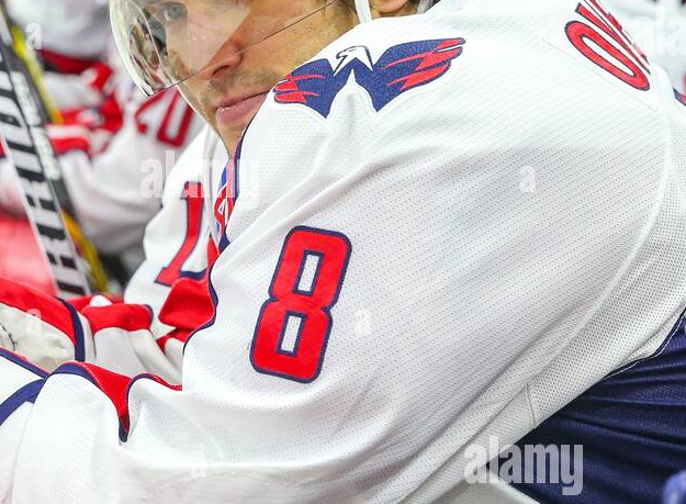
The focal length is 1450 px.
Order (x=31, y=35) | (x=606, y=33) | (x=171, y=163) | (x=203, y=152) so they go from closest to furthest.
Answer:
(x=606, y=33) → (x=203, y=152) → (x=171, y=163) → (x=31, y=35)

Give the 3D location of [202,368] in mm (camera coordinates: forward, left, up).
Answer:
(1099, 107, -89)

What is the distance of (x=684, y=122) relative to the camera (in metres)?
1.25

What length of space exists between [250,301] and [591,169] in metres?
0.28

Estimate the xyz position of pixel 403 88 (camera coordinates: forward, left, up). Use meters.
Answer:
(1.12, -0.05, 0.13)

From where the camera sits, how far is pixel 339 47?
1201 millimetres

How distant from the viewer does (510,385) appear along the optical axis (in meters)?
1.14

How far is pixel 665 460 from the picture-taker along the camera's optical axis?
1.20 metres

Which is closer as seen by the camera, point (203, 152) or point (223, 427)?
point (223, 427)

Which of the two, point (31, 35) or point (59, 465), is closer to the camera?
point (59, 465)

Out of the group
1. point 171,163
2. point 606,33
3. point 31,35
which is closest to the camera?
point 606,33

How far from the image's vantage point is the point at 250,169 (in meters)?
1.15

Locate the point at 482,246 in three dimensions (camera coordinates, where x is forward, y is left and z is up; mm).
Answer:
(1075, -101, 4)

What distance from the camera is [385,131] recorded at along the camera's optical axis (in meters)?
1.09

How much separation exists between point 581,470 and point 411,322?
251 millimetres

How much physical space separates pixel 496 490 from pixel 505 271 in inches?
8.4

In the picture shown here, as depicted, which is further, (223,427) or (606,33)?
(606,33)

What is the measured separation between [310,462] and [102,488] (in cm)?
16

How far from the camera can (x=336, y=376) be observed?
1046mm

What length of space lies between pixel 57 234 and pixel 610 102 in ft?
3.94

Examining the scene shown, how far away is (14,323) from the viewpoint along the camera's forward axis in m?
1.53

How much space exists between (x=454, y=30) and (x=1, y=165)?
208cm

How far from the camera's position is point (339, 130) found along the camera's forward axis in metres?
1.10
